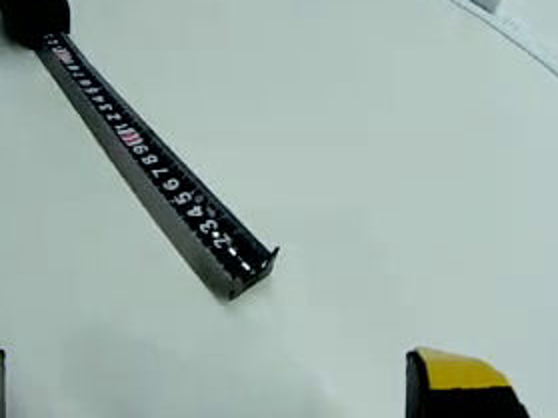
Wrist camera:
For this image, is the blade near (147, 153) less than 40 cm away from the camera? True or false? True
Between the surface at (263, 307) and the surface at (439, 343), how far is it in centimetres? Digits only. 9
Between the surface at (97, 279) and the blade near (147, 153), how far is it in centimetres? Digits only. 7
